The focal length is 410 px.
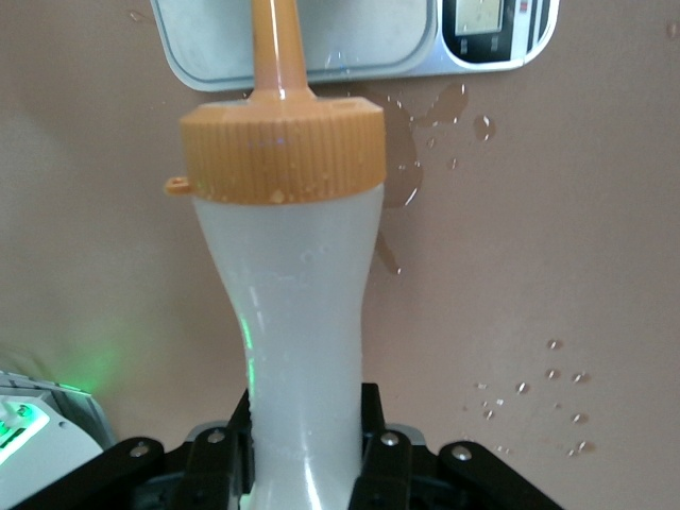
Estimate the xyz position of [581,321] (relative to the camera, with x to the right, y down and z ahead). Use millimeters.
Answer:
(167, 45, 285)

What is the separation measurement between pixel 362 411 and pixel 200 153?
9.3 cm

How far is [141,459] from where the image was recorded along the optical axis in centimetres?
10.5

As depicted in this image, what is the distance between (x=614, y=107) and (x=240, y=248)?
22.1cm

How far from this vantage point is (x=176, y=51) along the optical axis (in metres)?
0.222

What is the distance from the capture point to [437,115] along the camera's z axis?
0.795 feet

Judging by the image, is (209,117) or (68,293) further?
(68,293)

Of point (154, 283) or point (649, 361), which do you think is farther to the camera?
point (154, 283)

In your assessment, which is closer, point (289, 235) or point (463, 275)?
point (289, 235)

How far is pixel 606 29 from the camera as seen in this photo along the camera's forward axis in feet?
0.666

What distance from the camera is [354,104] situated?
0.314 feet

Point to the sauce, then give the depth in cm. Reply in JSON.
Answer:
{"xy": [299, 276], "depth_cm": 10.4}

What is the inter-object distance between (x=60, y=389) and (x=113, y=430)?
8.3 cm

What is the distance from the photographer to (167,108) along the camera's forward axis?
11.12 inches

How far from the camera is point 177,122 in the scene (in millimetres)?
286

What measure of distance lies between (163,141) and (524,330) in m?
0.297

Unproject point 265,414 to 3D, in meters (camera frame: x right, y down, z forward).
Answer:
(-0.023, 0.047, 0.121)

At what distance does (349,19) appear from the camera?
196 mm
